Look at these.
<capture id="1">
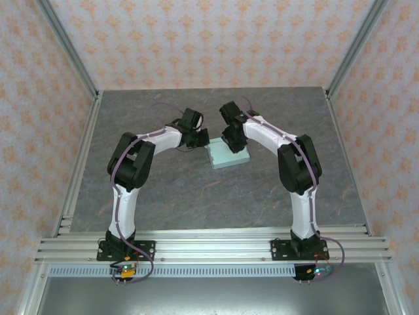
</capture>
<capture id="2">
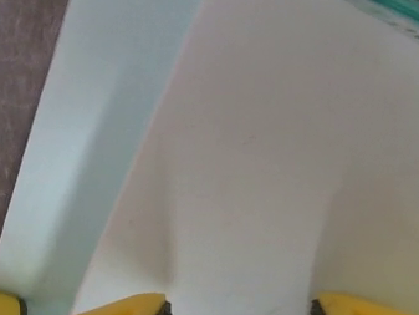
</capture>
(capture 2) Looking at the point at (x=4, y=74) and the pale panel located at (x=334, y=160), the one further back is the point at (x=4, y=74).
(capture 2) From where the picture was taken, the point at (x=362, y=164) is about 85 mm away.
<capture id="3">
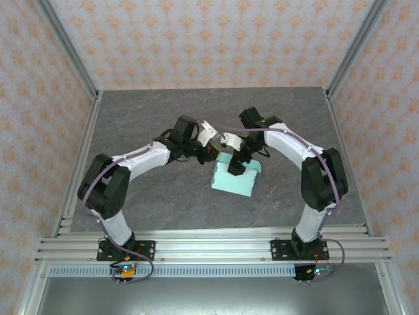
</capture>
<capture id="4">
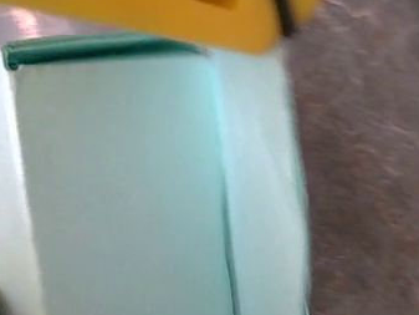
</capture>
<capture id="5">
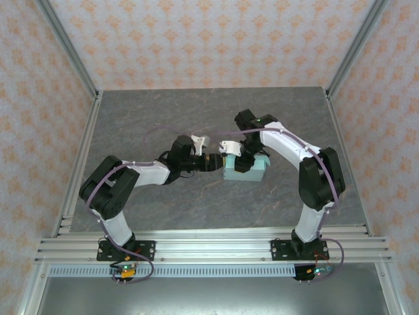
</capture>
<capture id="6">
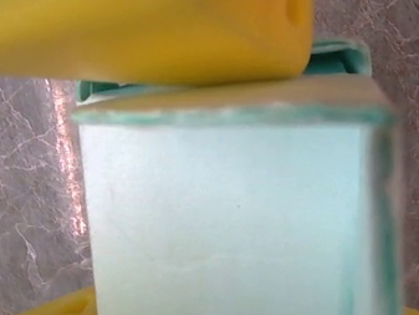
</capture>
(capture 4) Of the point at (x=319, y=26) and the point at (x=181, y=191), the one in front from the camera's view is the point at (x=181, y=191).
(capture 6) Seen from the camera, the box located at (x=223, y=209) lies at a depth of 59 mm.
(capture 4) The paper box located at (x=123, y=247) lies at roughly 96 mm from the camera.
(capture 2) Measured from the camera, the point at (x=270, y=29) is 83 mm away.
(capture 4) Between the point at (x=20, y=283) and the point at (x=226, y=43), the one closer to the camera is the point at (x=226, y=43).
